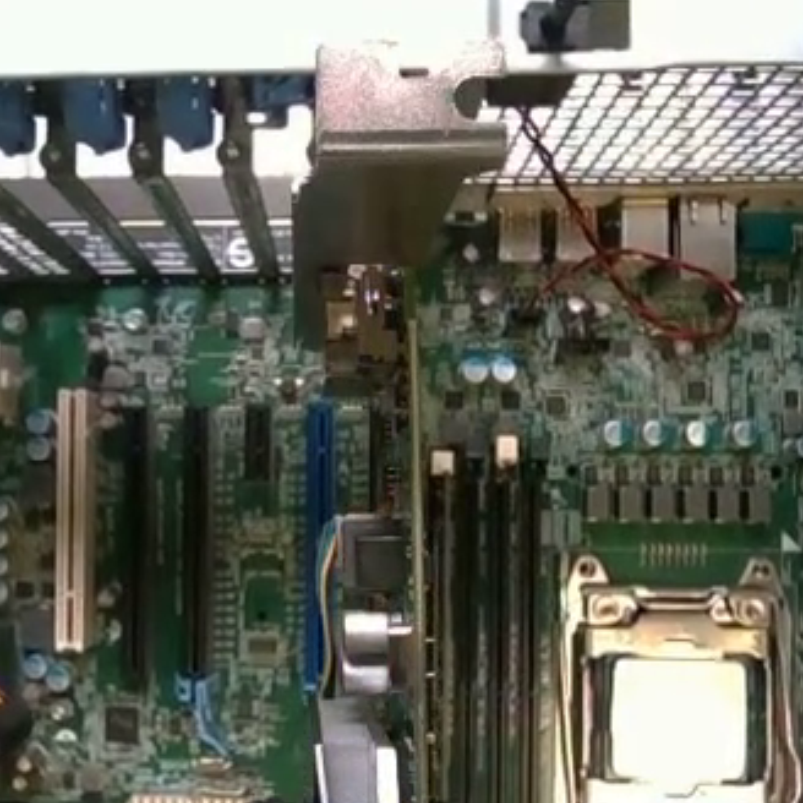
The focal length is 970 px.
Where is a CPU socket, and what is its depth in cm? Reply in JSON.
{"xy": [672, 686], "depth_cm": 30.9}
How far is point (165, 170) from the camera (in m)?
0.222
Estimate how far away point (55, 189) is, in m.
0.235
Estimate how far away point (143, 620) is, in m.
0.323
